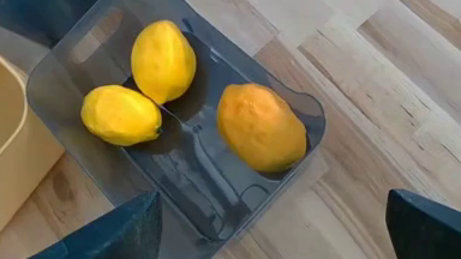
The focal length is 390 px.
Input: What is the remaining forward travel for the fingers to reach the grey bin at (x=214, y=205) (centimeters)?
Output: The forward offset of the grey bin at (x=214, y=205) from the gripper's fingertips along the gripper's axis is 19 centimeters.
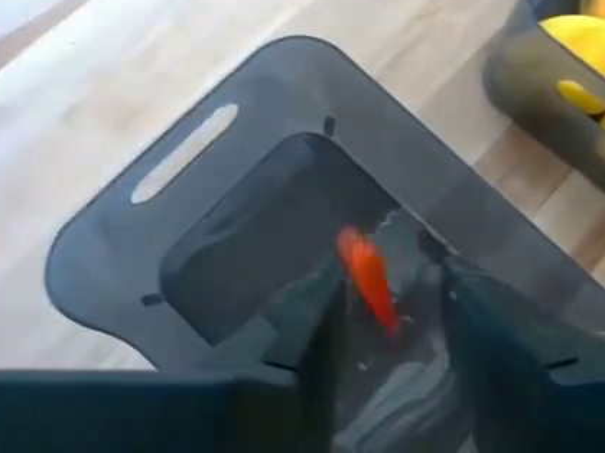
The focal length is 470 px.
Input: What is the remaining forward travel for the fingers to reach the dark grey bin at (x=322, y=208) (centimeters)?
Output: The forward offset of the dark grey bin at (x=322, y=208) from the gripper's fingertips along the gripper's axis is 14 centimeters.
